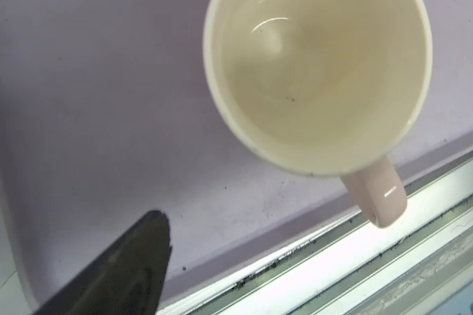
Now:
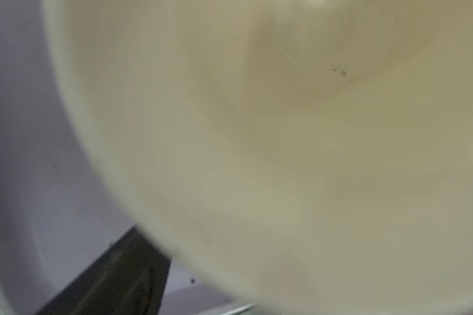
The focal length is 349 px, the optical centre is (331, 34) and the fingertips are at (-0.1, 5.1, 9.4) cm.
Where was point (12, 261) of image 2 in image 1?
[36, 267]
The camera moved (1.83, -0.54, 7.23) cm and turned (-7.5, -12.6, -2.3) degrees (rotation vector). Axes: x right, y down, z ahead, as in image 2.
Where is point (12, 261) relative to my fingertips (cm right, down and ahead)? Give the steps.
Same point in image 1: (36, 267)
Lens distortion: small
Corrected for the turn = (36, 267) rotated by (7.5, 12.6, 2.3) degrees = (156, 172)
Disparity in x = 156 - 12 = 144 px
Pixels from centre = 156 - 331 = -175 px
Depth = (focal length * move right - pixels from centre * move ahead) / disparity = (349 * 1.83 - (-175) * 7.23) / 144 = (638.67 - (-1265.25)) / 144 = 1903.92 / 144 = 13.2 cm
Right of the camera ~ -12.1 cm
Down from the camera ~ 8.0 cm
From the fingertips = (right, down, depth) - fingertips = (-12.1, 8.0, 13.2) - (-0.1, 5.1, 9.4) = (-12.0, 2.9, 3.8) cm
If I closed now, would that point be between the fingertips? no
